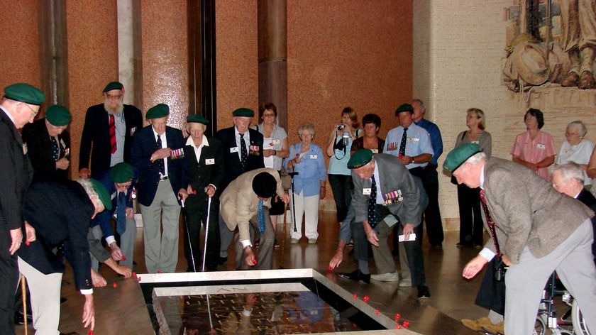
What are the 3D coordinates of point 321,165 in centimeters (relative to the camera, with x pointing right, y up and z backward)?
(33, 2, -934)

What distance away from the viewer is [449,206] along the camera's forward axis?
1056 cm

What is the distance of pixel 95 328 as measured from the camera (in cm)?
496

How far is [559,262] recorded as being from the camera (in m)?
4.03

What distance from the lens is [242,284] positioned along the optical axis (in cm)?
661

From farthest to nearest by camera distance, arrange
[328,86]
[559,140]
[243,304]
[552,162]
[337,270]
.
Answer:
[328,86]
[559,140]
[552,162]
[337,270]
[243,304]

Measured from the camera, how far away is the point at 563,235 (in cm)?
396

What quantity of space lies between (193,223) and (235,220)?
0.59 m

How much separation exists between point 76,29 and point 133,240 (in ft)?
17.5

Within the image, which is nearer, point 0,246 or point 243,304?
point 0,246

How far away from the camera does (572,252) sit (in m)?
4.14

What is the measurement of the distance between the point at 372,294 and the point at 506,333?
2165 mm

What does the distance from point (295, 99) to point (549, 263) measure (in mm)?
8641

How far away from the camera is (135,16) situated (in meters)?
11.1

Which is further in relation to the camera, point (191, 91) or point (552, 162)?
point (191, 91)

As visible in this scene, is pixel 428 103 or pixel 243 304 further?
pixel 428 103

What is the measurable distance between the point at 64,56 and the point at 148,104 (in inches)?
67.3

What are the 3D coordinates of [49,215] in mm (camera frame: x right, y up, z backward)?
(-1659, -319, -4465)

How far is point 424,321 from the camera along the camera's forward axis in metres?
5.18

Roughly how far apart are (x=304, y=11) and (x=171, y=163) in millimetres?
6013

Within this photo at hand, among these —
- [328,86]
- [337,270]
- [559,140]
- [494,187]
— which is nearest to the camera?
[494,187]

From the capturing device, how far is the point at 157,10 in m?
11.5

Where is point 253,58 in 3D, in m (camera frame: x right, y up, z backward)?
(-0.80, 1.96, -12.04)
